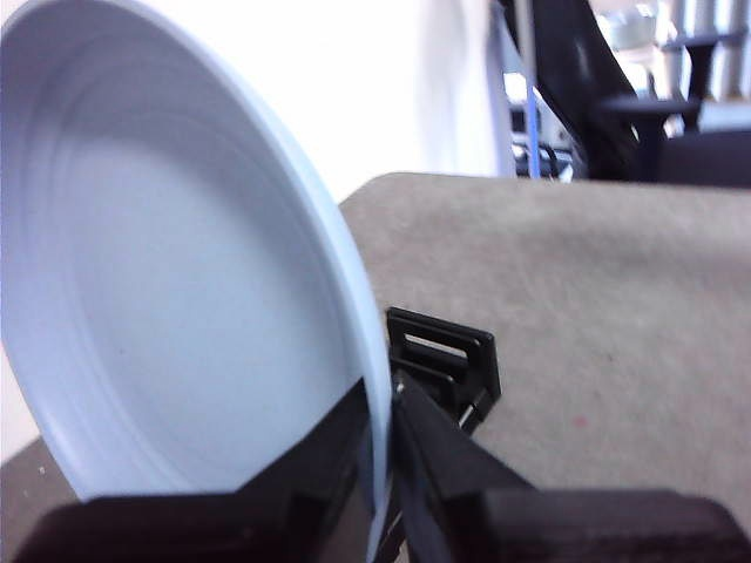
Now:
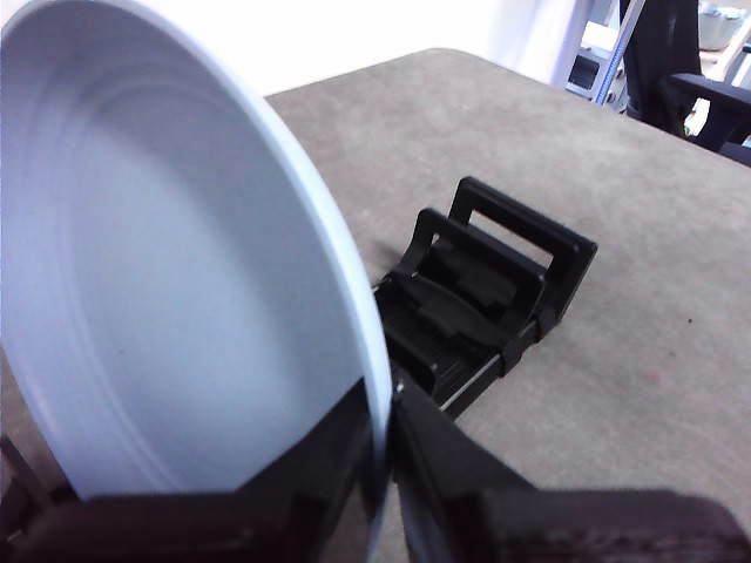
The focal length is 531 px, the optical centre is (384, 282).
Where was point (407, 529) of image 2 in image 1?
on the gripper
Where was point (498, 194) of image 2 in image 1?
[413, 317]
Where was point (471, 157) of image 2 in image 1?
[413, 270]
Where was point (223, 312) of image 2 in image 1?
hidden
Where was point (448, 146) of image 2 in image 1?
[394, 266]
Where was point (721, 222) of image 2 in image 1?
[631, 252]
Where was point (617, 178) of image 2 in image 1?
[537, 244]
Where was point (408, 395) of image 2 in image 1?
on the gripper
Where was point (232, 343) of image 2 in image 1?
hidden
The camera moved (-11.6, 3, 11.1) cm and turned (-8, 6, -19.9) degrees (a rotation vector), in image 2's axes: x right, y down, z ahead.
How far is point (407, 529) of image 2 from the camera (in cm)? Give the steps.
Same point in image 1: it moves with the camera, so can't triangulate
Depth by eye ~ 10.0 cm
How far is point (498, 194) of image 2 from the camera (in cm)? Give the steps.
Same point in image 1: (413, 317)
Lens distortion: small
Corrected for the turn = (413, 317) rotated by (8, -6, 19.9) degrees = (357, 242)
Shift in x = 357 - 498 = -141 px
Pixels from centre = 357 - 384 = -27 px
Depth = (focal length * move right - pixels from centre * move ahead) / shift = (531 * (-11.6) - (-27) * 11.1) / (-141) = (-6159.6 - (-299.7)) / (-141) = -5859.9 / (-141) = 41.6 cm
